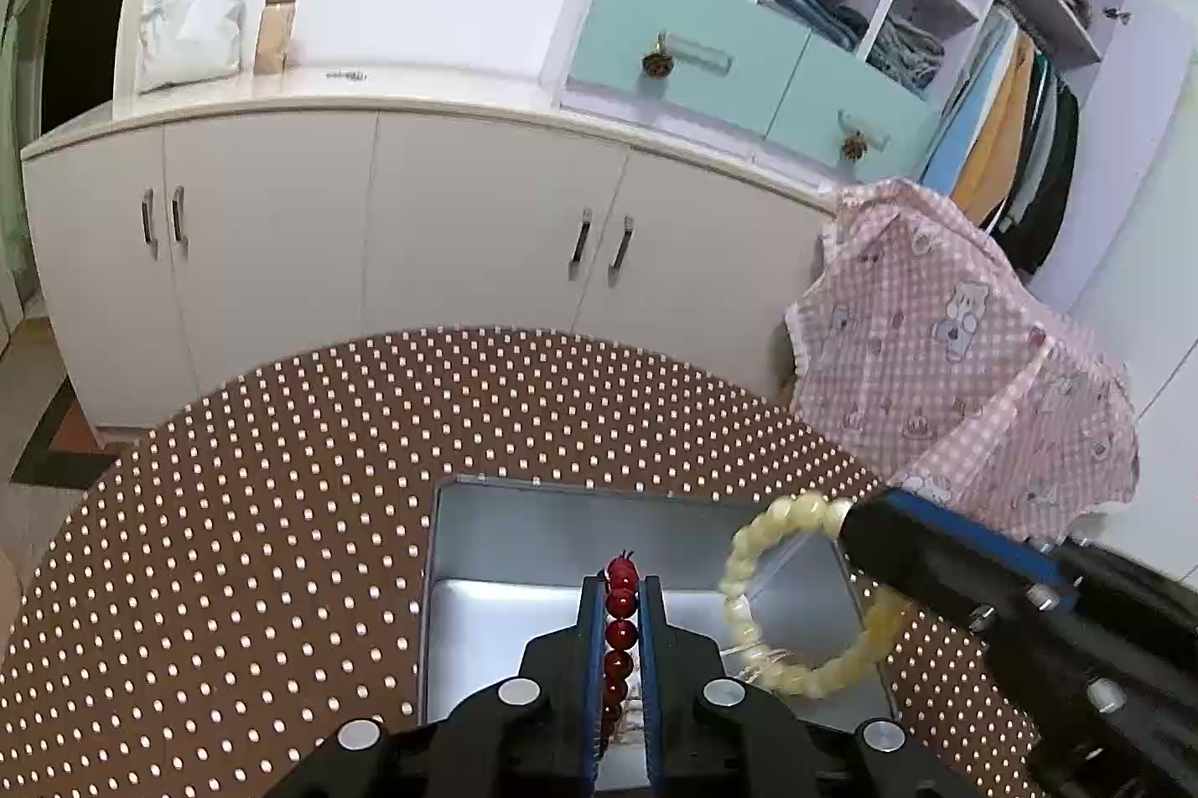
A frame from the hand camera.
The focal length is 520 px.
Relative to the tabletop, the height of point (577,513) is 0.055 m.
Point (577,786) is 0.107 m above the tabletop.
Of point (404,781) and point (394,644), point (394,644) is lower.
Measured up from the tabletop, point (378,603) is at 0.000 m.
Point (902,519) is 0.127 m above the tabletop.
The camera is 0.184 m above the tabletop.
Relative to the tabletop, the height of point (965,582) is 0.130 m.
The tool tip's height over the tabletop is 0.071 m.
